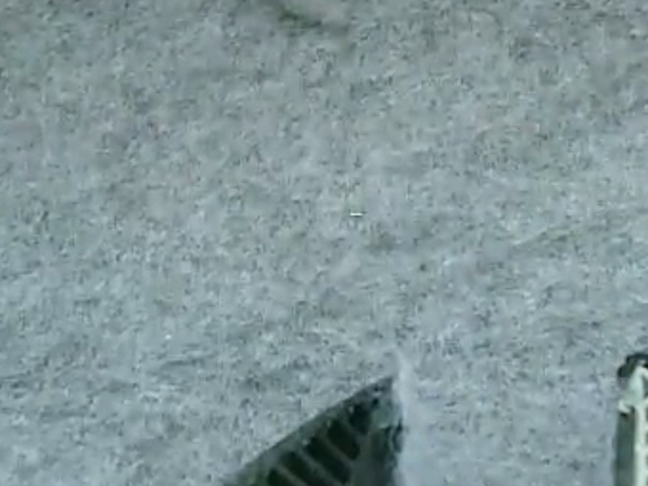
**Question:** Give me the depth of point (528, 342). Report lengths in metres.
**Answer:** 0.194

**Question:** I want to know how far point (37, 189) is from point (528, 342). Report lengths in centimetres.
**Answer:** 14.1

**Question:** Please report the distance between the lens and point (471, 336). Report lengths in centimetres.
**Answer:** 19.8

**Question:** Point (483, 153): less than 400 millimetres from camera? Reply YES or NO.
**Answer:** YES.

